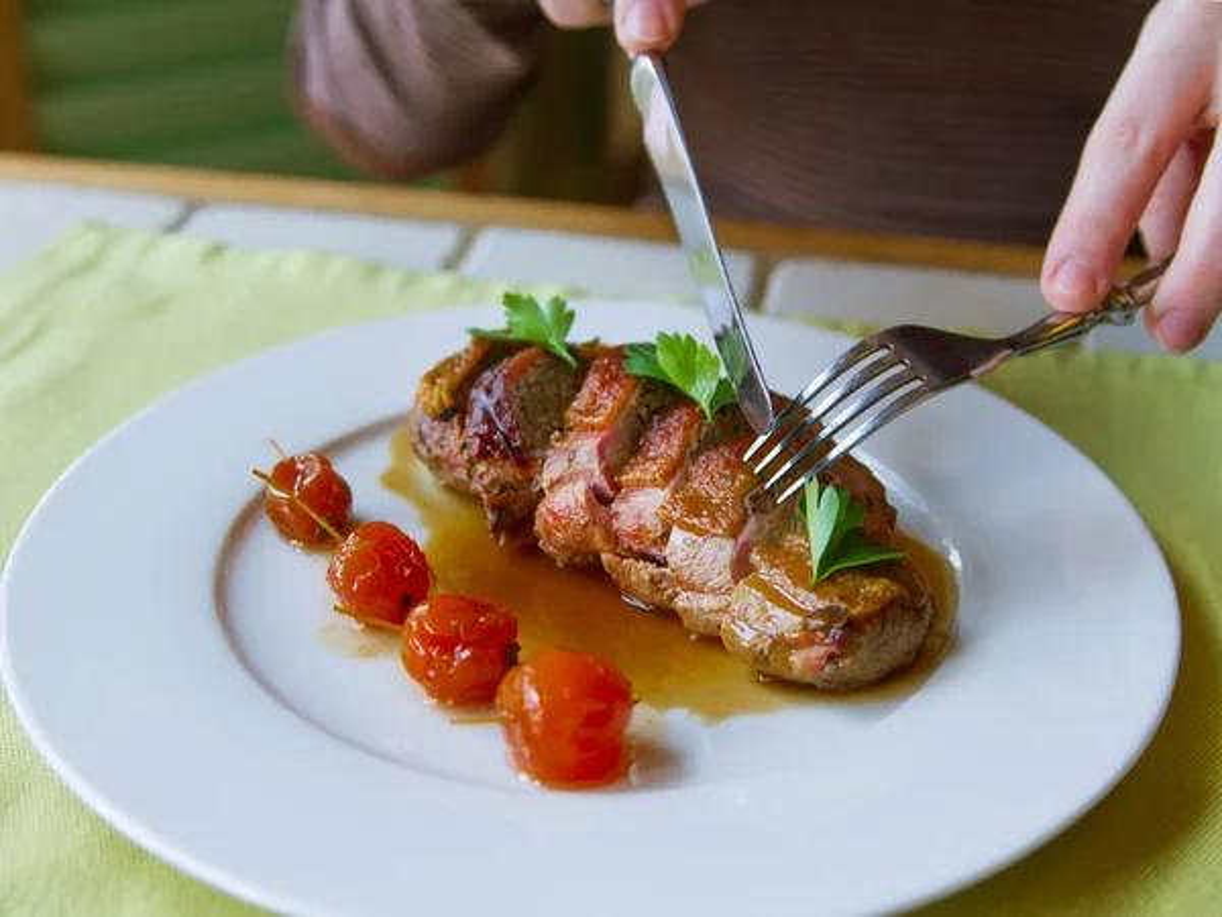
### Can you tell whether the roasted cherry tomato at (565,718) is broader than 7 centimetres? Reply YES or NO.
NO.

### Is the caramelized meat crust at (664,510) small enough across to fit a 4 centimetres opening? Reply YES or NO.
NO.

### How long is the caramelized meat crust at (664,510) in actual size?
14.2 centimetres.

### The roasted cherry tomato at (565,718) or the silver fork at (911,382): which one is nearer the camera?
The roasted cherry tomato.

